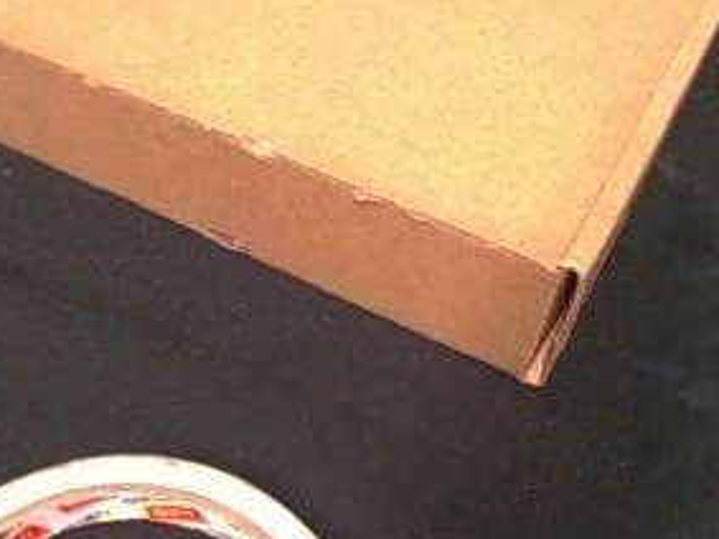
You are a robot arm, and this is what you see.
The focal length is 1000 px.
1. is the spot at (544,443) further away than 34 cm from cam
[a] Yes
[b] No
b
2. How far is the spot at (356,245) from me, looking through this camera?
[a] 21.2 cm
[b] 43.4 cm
a
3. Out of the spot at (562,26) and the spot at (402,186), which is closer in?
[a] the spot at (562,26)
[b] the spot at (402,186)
b
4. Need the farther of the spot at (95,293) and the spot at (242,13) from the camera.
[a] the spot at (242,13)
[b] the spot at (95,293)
a
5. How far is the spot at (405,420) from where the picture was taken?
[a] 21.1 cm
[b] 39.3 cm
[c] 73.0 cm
a
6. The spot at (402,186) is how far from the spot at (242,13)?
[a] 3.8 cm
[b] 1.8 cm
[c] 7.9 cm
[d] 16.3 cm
c
